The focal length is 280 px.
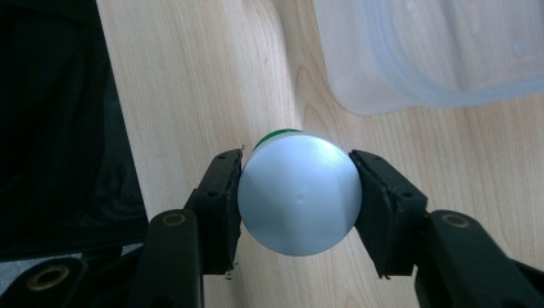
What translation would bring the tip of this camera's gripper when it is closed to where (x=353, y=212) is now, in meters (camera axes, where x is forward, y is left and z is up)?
(-0.024, -0.017, -0.012)

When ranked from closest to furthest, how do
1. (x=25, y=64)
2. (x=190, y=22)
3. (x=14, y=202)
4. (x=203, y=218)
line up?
(x=203, y=218), (x=190, y=22), (x=25, y=64), (x=14, y=202)

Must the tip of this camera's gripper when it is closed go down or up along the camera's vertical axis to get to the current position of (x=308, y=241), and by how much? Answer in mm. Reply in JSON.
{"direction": "down", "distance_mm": 22}

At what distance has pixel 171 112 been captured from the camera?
20.5 centimetres

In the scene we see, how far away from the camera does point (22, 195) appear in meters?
0.261

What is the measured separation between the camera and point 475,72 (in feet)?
0.685

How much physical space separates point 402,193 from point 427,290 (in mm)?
24

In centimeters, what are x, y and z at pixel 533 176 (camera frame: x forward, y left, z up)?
(21.3, -20.1, -1.8)

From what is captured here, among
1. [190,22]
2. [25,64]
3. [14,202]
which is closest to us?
[190,22]

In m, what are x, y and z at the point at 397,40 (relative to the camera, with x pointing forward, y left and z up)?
(0.206, -0.093, 0.084)

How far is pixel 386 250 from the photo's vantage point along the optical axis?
0.074 m

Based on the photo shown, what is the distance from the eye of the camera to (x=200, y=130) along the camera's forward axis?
205 mm

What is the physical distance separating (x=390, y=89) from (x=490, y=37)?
8.5 cm

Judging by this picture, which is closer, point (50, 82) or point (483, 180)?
point (483, 180)

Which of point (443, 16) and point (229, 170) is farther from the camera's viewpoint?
point (443, 16)

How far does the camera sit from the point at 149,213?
208 millimetres

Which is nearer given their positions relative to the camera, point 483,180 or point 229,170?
point 229,170

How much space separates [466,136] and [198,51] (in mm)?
211

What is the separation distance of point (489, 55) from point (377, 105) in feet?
0.307

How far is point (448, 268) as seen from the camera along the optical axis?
0.182 feet

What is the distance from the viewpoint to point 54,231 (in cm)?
34.3

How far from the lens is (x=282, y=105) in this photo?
206 millimetres

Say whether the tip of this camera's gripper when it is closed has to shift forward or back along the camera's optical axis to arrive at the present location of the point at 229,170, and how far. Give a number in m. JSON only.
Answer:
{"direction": "back", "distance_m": 0.024}

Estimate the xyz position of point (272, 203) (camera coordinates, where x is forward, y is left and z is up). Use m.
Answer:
(0.087, 0.000, -0.016)

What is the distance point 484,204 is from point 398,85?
0.114m

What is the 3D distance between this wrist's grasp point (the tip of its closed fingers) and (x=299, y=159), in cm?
2.7

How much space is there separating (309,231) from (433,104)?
0.174 meters
